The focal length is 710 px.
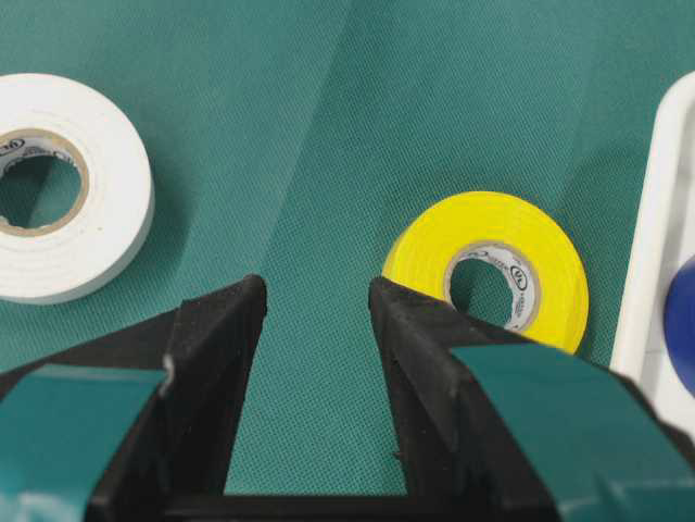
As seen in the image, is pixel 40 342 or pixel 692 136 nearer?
pixel 40 342

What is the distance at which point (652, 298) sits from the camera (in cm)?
23.4

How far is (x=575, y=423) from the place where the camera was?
80mm

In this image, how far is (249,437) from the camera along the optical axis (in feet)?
0.802

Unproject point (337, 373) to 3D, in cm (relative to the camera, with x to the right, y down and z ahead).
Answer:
(-0.2, 3.7, 25.4)

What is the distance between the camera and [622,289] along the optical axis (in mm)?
281

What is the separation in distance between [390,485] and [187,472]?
150 millimetres

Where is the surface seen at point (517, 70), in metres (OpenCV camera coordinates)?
(0.072, -0.083, 0.293)

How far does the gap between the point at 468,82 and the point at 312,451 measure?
0.520 ft

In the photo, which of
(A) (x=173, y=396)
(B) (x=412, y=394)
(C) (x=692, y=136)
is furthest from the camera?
(C) (x=692, y=136)

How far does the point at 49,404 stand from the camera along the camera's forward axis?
81 millimetres

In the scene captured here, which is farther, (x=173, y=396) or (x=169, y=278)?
(x=169, y=278)

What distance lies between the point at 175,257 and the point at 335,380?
0.072m

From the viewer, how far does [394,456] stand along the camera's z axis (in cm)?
25.2

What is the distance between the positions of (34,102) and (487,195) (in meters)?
0.160

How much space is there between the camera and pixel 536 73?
0.966ft

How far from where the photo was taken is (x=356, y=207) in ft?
0.880

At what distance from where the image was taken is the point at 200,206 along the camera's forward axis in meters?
0.257

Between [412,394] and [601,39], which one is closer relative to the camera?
[412,394]

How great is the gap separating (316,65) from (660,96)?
0.490 ft

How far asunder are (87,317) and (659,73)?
25.5 centimetres

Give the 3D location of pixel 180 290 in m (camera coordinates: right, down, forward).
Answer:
(-0.057, 0.007, 0.250)

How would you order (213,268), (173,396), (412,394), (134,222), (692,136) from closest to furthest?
1. (173,396)
2. (412,394)
3. (134,222)
4. (213,268)
5. (692,136)
